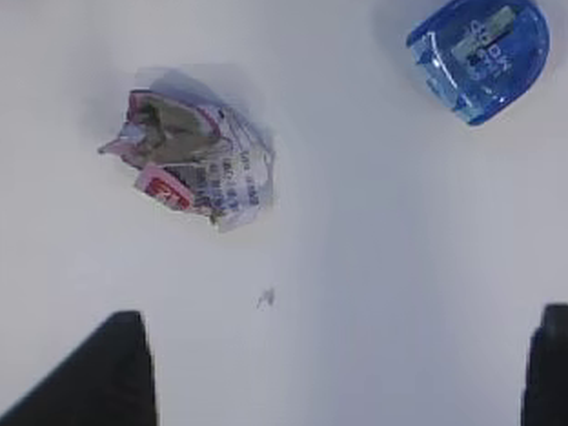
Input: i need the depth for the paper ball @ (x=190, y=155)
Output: I'd estimate 29.2 cm.
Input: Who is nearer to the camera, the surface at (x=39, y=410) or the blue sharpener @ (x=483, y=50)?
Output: The surface at (x=39, y=410) is in front.
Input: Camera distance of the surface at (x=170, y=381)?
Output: The depth is 33.8 cm.
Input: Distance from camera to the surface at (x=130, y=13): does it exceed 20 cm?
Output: Yes
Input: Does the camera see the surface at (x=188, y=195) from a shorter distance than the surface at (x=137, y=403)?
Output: No
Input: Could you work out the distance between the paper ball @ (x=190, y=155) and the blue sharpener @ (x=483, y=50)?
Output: The distance is about 10.0 cm.
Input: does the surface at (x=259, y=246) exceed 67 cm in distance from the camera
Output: No
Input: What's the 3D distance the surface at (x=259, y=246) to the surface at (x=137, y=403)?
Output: I'd say 20.5 cm.
